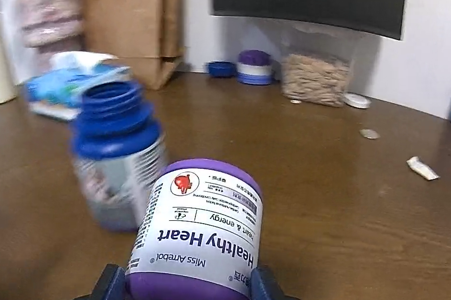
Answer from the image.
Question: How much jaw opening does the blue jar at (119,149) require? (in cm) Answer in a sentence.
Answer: The width across the blue jar at (119,149) works out to 6.1 cm.

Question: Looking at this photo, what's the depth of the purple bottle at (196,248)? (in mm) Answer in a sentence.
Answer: The purple bottle at (196,248) lies at roughly 117 mm from the camera.

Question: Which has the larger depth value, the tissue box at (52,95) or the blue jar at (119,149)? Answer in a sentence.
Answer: Between the blue jar at (119,149) and the tissue box at (52,95), the one that lies farther from the camera is the tissue box.

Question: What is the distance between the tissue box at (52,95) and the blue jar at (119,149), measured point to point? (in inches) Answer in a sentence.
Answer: A straight line from the tissue box at (52,95) to the blue jar at (119,149) would be 9.8 in long.

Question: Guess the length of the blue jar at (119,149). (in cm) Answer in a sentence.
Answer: The estimate for the length of the blue jar at (119,149) is 10.4 cm.

